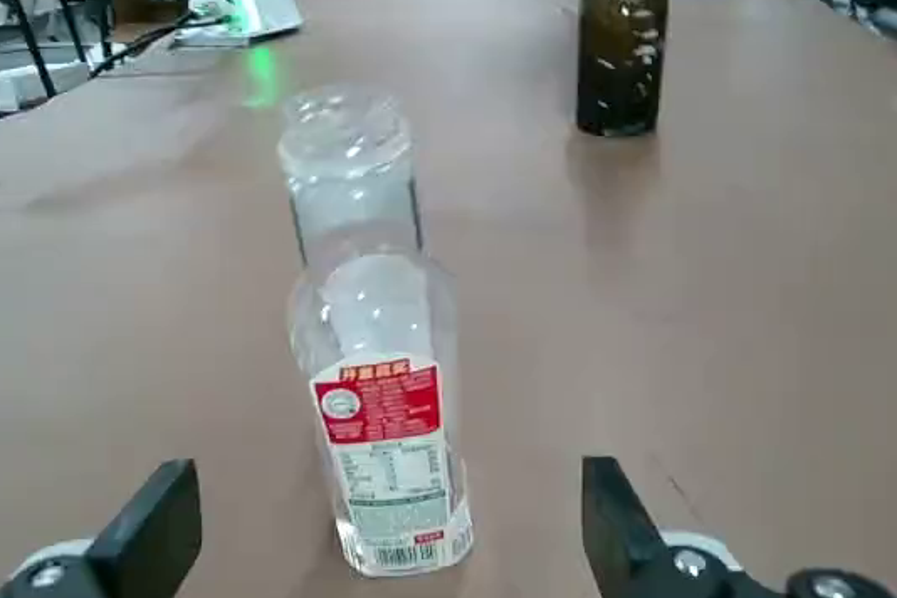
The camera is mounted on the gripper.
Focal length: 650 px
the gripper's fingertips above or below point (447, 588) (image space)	above
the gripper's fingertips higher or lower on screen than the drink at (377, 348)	lower
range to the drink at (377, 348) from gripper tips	6.3 cm
